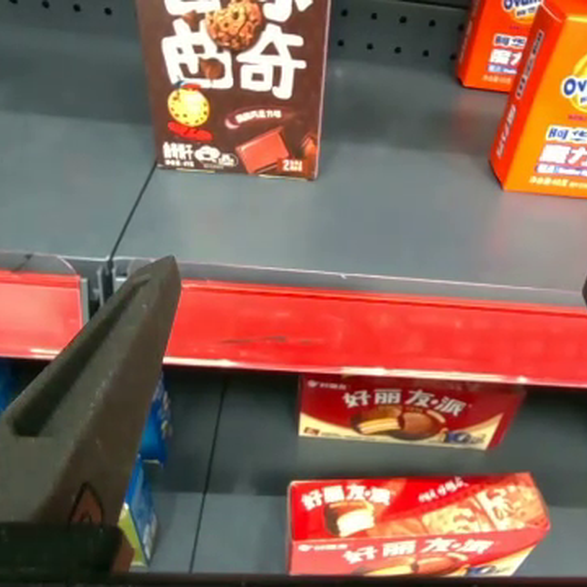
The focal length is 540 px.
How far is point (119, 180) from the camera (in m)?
0.289
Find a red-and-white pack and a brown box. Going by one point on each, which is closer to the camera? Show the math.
Red-and-white pack: at (439, 527), depth ≈ 48.1 cm
Brown box: at (232, 49), depth ≈ 27.0 cm
Depths: 27.0 < 48.1
Closer: brown box
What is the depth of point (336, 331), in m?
0.257
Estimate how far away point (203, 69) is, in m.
0.275
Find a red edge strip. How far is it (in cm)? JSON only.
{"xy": [255, 326], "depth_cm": 25.3}
